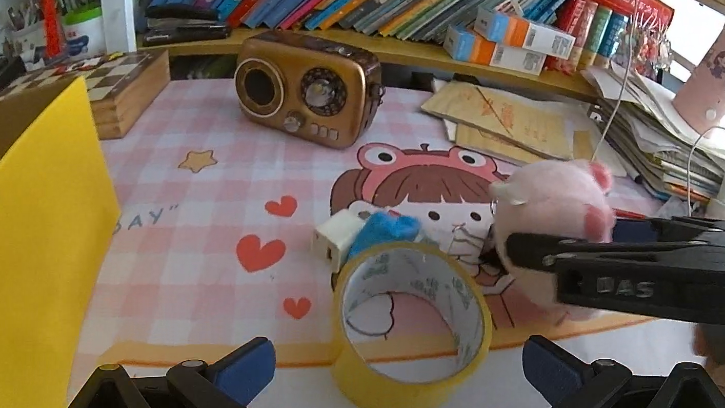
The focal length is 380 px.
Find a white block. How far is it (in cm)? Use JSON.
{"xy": [335, 237], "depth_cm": 23.6}
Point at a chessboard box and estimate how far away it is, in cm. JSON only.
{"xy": [127, 88], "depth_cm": 29.4}
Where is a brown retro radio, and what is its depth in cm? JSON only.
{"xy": [309, 91], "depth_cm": 30.3}
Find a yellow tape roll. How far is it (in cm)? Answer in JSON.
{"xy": [409, 334], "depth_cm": 22.9}
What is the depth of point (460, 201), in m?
0.328
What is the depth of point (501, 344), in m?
0.236
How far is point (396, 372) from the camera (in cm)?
21.0
